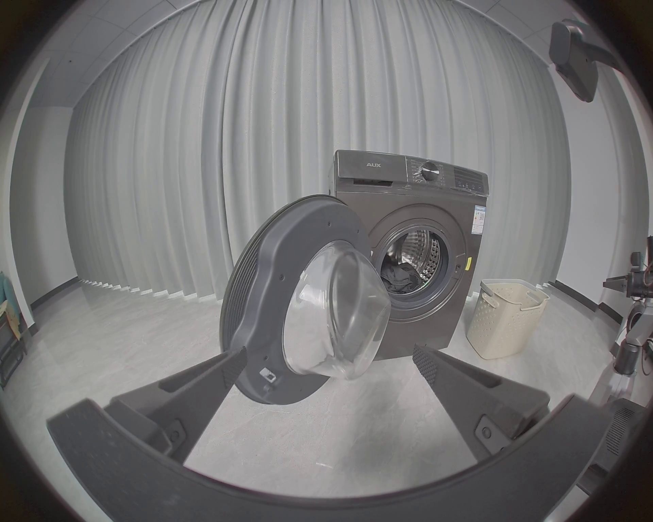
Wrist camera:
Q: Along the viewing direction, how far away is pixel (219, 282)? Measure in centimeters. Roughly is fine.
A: About 116cm.
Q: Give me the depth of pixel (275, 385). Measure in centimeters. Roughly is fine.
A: About 25cm.
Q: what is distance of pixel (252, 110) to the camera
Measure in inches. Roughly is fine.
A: About 31in.
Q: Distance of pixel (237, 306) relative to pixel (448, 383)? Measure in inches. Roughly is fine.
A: About 9in.
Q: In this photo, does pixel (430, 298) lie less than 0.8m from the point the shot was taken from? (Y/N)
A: Y.
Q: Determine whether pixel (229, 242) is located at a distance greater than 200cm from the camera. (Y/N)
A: N.
